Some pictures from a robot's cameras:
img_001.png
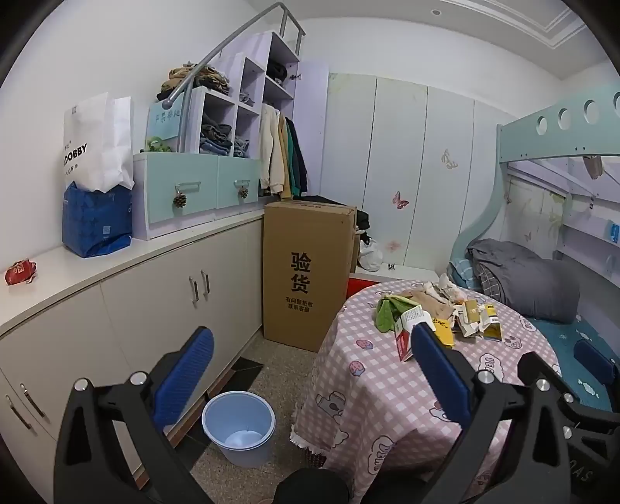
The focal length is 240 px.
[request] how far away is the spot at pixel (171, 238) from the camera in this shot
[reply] It's about 0.692 m away.
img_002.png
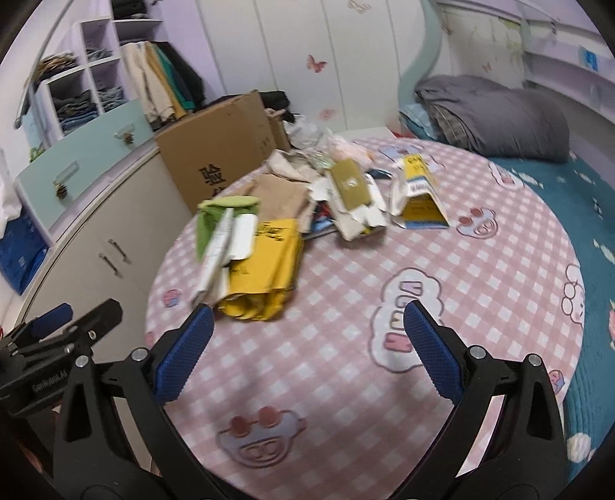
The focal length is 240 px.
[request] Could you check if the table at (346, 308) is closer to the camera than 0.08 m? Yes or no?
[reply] no
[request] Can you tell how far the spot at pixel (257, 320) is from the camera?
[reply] Its depth is about 0.198 m.
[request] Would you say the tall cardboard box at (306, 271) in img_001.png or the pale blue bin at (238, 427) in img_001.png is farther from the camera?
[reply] The tall cardboard box, it's more distant.
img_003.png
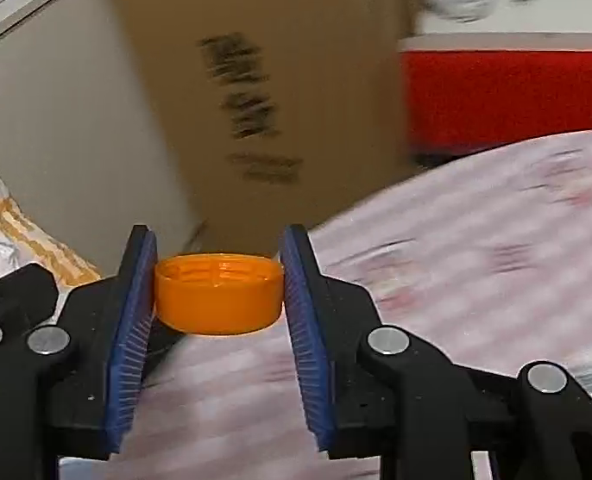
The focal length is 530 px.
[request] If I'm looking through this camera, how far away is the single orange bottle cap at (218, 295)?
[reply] Somewhere near 0.107 m.
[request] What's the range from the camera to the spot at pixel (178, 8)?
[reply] It's roughly 0.808 m from the lens.
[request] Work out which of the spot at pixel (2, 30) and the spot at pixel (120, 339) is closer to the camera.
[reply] The spot at pixel (120, 339) is closest.
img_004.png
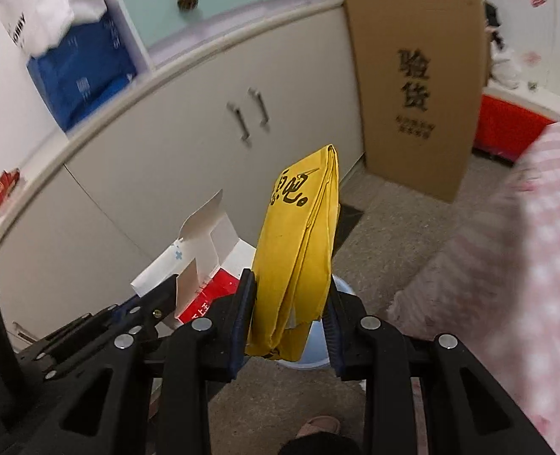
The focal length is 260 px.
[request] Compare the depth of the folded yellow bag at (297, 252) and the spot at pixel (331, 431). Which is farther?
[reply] Farther: the spot at pixel (331, 431)
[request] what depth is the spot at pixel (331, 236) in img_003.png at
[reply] I'd estimate 0.339 m.
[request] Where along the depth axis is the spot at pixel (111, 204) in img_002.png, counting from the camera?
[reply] 0.625 m.
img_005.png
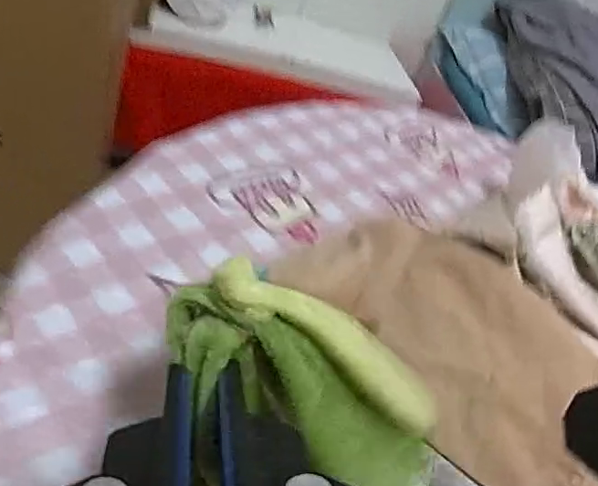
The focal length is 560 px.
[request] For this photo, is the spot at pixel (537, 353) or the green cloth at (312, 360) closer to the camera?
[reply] the green cloth at (312, 360)
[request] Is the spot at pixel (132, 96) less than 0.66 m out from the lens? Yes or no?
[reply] no
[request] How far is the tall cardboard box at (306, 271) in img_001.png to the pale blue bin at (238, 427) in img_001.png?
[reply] My estimate is 0.804 m.
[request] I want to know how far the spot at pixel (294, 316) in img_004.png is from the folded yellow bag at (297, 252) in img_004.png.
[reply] It comes to 0.025 m.
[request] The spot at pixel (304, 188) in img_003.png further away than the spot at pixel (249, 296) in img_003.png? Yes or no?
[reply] yes
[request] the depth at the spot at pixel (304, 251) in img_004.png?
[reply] I'd say 0.091 m.
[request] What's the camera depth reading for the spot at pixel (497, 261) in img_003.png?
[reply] The spot at pixel (497, 261) in img_003.png sits about 0.299 m away.
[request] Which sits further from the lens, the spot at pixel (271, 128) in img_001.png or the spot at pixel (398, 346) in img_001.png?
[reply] The spot at pixel (271, 128) in img_001.png is the farther one.
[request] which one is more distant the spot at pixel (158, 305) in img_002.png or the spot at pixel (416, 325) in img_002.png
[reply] The spot at pixel (158, 305) in img_002.png, I'd say.
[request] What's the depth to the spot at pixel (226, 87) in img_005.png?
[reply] The spot at pixel (226, 87) in img_005.png sits about 1.151 m away.
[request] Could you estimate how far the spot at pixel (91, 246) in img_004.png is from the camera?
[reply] The camera is 0.401 m from the spot at pixel (91, 246) in img_004.png.
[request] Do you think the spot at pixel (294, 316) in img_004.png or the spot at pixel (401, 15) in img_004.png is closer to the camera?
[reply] The closer one is the spot at pixel (294, 316) in img_004.png.
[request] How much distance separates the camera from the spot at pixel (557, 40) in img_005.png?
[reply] It's roughly 1.155 m from the lens.
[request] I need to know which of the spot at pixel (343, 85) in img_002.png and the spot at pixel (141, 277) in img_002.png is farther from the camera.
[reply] That's the spot at pixel (343, 85) in img_002.png.
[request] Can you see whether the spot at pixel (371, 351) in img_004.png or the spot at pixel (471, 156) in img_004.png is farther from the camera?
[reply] It would be the spot at pixel (471, 156) in img_004.png.
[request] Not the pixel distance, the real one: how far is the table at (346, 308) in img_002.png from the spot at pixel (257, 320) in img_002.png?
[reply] It's about 0.079 m.
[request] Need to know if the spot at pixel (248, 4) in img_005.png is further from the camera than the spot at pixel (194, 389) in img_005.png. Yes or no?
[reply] yes
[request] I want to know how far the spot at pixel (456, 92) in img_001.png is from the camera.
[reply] Looks like 1.233 m.
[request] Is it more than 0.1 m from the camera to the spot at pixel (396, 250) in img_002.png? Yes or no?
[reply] yes
